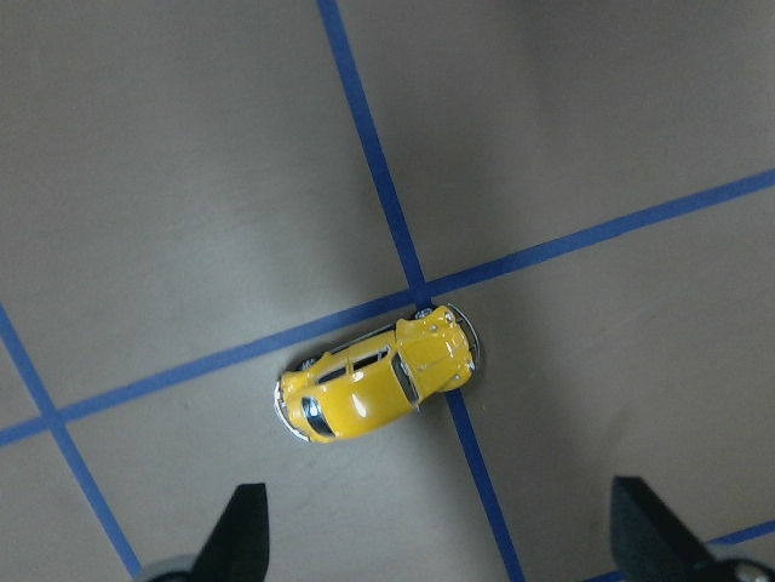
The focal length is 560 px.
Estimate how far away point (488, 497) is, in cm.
37.3
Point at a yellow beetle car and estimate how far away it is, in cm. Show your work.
Position in the image: (345, 393)
Opposite edges: (360, 337), (395, 419)
Apparent size = √((395 - 360)² + (419 - 337)²) = 89 px
Actual size ≈ 5.3 cm
Depth = focal length × actual size / apparent size = 560 × 5.3 / 89 = 33.3 cm
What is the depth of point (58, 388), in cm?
34.1
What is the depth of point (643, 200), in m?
0.328
